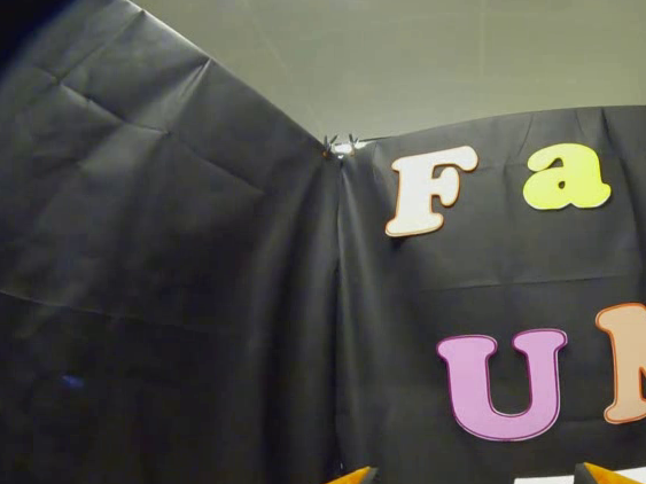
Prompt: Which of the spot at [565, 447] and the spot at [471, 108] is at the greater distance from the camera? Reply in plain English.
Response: The spot at [471, 108] is further.

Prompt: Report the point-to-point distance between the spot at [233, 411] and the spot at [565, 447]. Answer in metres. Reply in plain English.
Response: roughly 0.73 meters

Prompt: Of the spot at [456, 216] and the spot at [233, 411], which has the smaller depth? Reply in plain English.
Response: It's the spot at [233, 411].

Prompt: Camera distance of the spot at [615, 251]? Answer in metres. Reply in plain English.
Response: The depth is 0.66 meters.

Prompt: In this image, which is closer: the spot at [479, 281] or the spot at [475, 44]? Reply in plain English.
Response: Looks like the spot at [479, 281].

